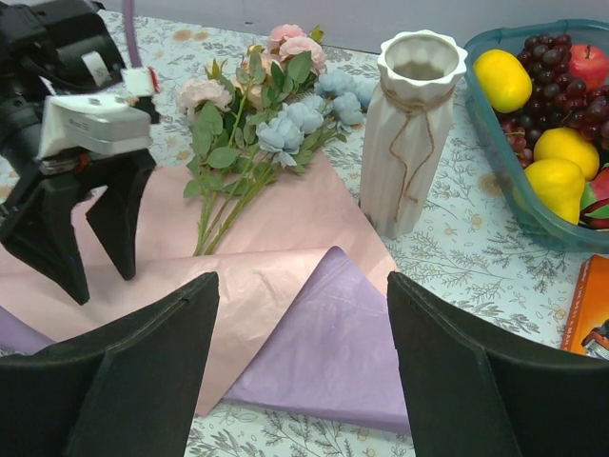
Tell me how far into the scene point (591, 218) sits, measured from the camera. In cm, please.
43.6 centimeters
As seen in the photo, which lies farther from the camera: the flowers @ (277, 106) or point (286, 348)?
the flowers @ (277, 106)
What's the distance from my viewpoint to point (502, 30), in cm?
54.6 centimeters
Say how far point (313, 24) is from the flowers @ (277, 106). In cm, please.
23.7 centimeters
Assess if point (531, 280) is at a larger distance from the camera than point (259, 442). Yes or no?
yes
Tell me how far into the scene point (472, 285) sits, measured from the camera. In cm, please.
44.8 centimeters
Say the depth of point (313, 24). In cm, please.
69.5 centimeters
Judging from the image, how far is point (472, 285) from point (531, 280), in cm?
7.1 centimeters
